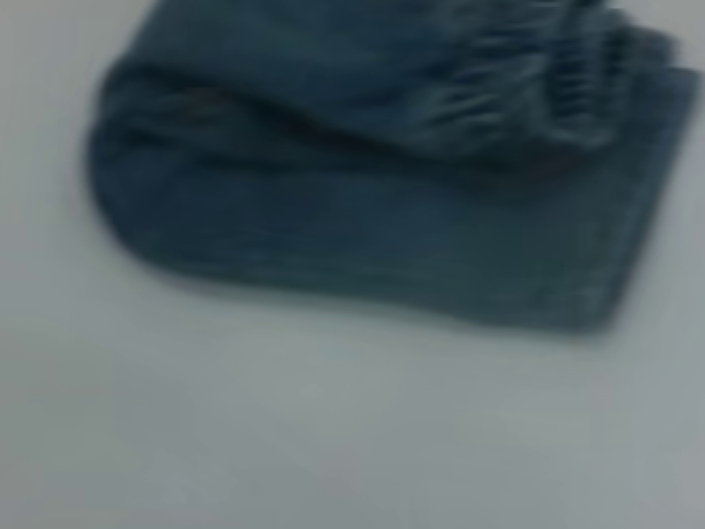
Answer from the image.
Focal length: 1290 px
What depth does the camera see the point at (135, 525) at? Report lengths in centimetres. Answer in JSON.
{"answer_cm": 51.5}

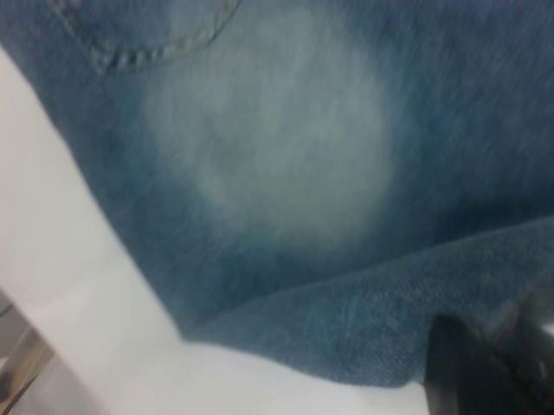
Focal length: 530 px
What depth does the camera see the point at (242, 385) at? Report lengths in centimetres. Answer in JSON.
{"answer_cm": 27.6}

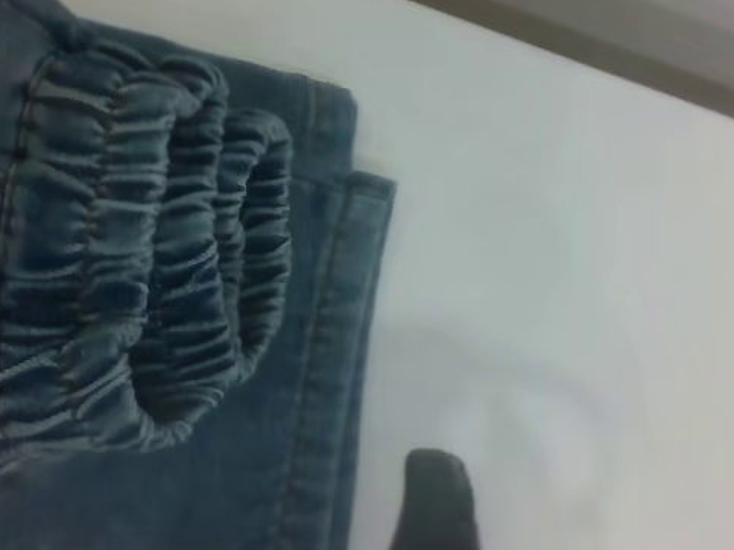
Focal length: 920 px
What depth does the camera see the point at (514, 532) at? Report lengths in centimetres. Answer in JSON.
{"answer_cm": 10.2}

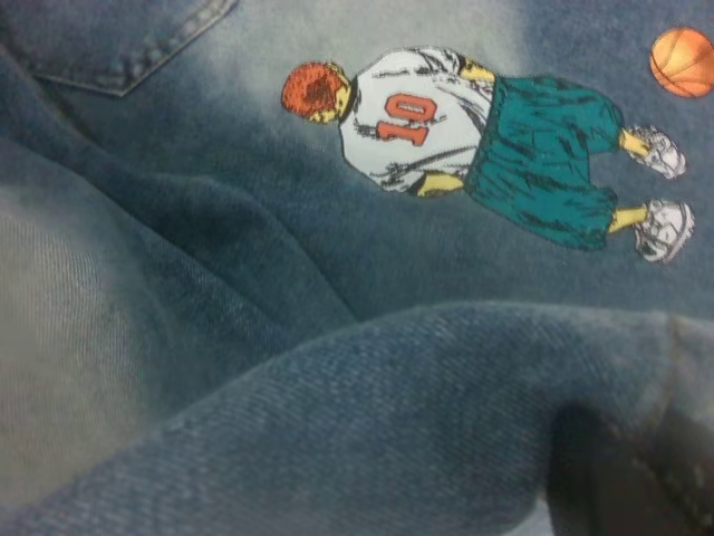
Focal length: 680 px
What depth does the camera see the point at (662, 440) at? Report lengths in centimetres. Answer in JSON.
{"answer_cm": 11.6}

